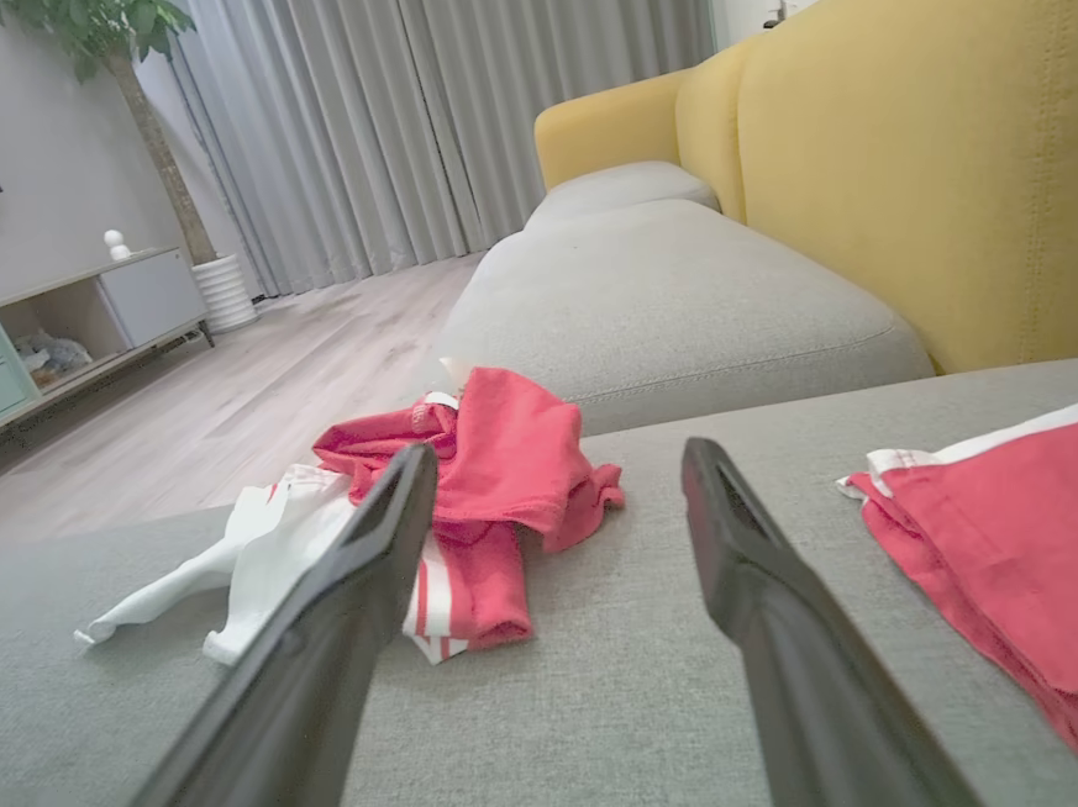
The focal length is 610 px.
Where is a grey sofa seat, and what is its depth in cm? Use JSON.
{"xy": [652, 309], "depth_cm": 68.4}
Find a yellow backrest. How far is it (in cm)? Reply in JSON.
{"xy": [1041, 114], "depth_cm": 43.4}
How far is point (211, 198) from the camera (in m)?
3.547
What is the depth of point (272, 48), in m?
3.297
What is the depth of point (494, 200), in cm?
356.0
